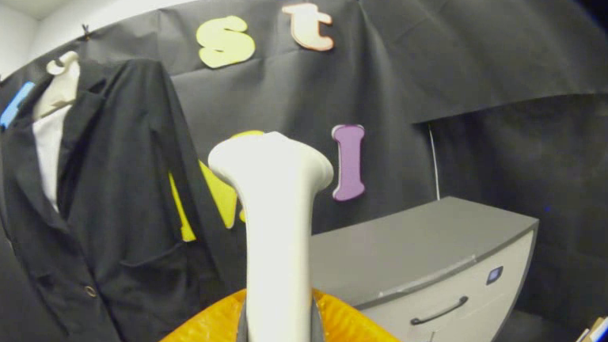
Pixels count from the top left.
1. What's the depth to the spot at pixel (379,305), in millimeters? Format: JSON
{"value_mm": 296}
2. Looking at this photo, what's the depth of the spot at pixel (209,119), in millimeters? Format: JSON
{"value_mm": 731}
3. Is the white garment steamer at (276,273) more distant from the camera than 300 millimeters? Format: JSON
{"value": false}
4. Of the spot at pixel (292,254) and the black jacket at (118,218), which lies nearer to the camera? Format: JSON
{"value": "spot at pixel (292,254)"}
